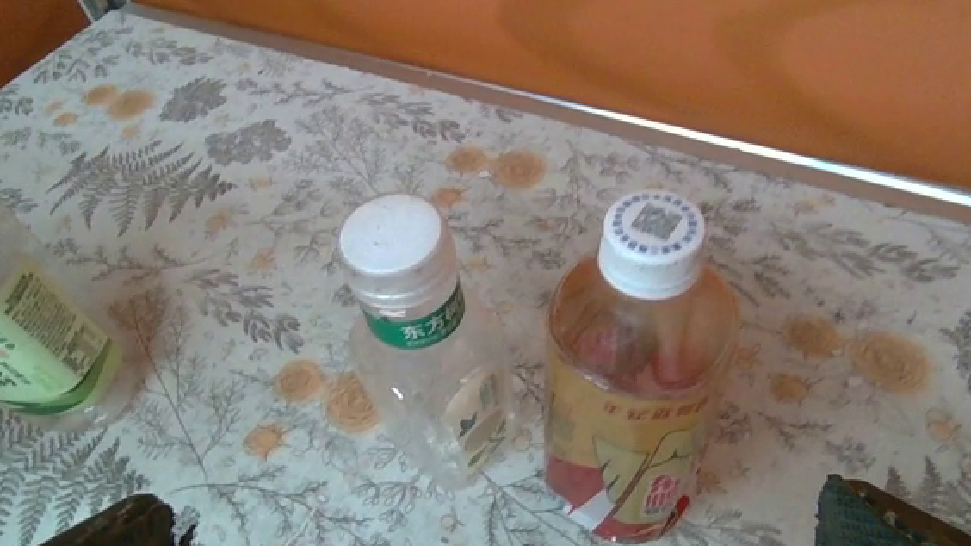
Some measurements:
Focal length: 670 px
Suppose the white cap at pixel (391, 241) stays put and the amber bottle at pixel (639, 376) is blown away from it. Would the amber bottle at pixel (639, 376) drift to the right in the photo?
yes
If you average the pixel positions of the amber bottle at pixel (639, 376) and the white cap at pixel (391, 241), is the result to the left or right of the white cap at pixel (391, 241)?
right
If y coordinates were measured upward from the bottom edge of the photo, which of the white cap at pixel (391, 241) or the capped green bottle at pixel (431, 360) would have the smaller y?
the capped green bottle
